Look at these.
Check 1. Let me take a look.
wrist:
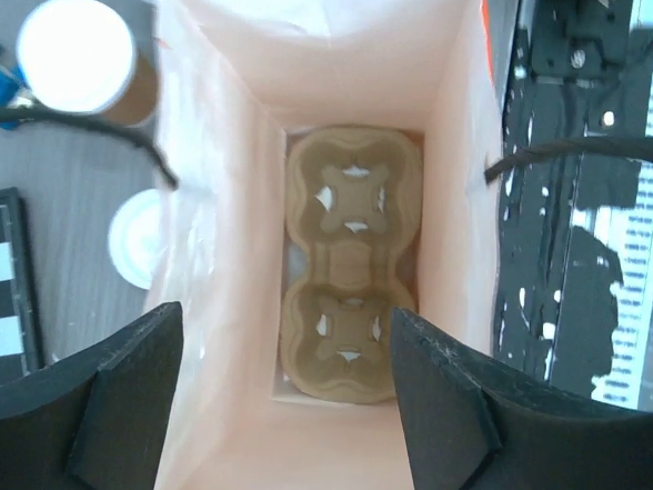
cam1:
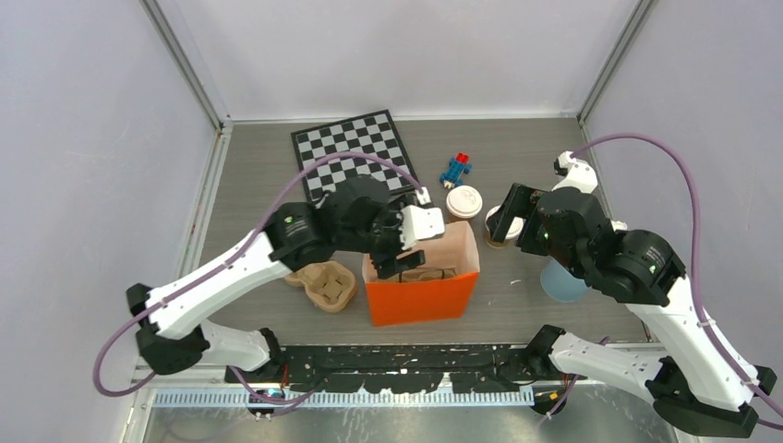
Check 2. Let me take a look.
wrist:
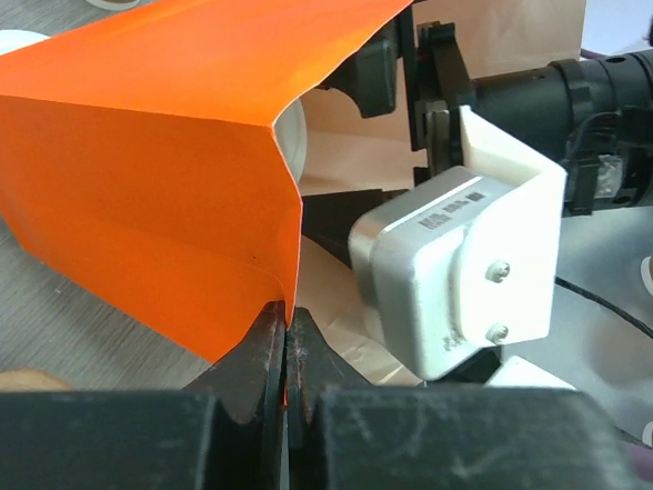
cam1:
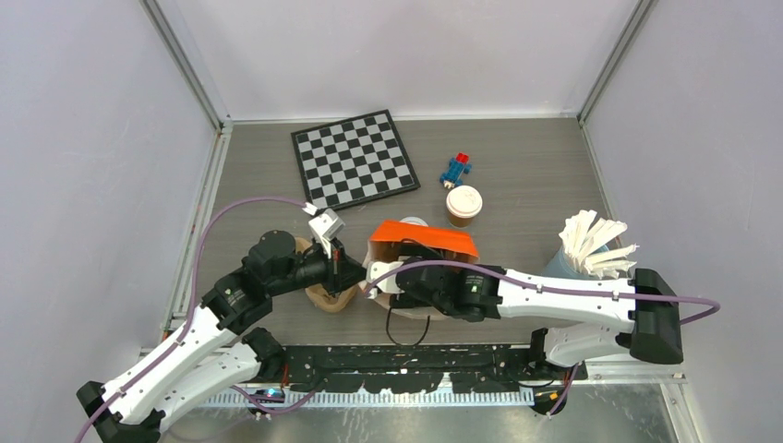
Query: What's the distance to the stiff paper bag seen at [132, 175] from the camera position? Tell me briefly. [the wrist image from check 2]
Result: The depth is 15.0 cm.
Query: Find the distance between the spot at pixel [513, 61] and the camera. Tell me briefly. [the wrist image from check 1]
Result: It's roughly 41.8 cm from the lens.
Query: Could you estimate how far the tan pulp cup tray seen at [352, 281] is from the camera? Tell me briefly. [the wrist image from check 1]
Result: 38.8 cm, roughly.
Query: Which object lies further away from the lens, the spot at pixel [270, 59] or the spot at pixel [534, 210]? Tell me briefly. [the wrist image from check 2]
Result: The spot at pixel [270, 59] is more distant.
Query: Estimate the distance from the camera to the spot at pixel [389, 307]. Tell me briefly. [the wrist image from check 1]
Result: Maybe 38.6 cm.
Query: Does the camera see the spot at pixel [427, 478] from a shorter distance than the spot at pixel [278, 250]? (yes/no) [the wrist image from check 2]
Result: Yes.
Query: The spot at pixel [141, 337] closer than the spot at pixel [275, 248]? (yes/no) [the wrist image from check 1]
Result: Yes.
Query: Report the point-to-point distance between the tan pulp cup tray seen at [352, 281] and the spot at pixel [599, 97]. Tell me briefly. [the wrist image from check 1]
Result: Around 25.0 cm, point to point.
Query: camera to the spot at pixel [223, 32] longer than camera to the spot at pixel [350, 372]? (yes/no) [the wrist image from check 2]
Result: Yes.
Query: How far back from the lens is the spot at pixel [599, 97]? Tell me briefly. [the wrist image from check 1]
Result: Around 40.5 cm.
